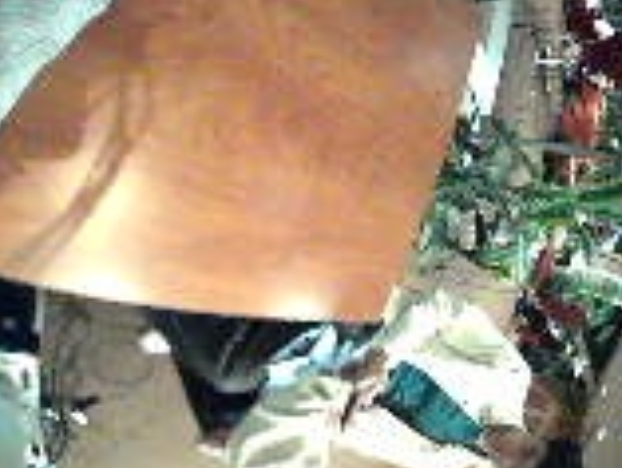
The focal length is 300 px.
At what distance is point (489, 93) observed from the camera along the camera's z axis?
3.270 feet

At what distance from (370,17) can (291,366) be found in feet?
2.060

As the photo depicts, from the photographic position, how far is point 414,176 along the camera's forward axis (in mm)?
427

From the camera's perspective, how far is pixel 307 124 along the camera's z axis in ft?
0.962

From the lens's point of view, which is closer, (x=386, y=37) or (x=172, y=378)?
(x=386, y=37)

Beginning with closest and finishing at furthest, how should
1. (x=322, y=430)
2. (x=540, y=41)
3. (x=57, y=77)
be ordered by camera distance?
(x=57, y=77)
(x=322, y=430)
(x=540, y=41)

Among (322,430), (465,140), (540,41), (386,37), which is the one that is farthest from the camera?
(540,41)

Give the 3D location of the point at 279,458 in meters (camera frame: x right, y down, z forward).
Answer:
(-0.064, 0.459, 0.521)

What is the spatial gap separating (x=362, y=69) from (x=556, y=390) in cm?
741.2

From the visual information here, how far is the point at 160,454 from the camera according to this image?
3.951ft

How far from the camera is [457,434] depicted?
681 millimetres

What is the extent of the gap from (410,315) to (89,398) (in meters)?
0.950

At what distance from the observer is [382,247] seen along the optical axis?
0.429 meters

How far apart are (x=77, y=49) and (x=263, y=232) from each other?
0.230 metres

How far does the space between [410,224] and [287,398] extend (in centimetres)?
42.9

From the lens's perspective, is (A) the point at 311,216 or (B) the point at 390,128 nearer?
(A) the point at 311,216

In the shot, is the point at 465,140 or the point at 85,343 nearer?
the point at 465,140

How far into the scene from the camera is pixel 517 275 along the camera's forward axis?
2.515 ft

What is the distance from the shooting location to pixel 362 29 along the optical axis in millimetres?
296

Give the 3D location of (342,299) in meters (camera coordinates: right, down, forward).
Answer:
(0.044, 0.091, 0.409)

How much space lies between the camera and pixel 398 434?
75.0 cm

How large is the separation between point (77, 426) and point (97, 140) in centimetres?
141.8

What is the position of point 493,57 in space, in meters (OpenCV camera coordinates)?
(0.741, -0.708, 0.968)
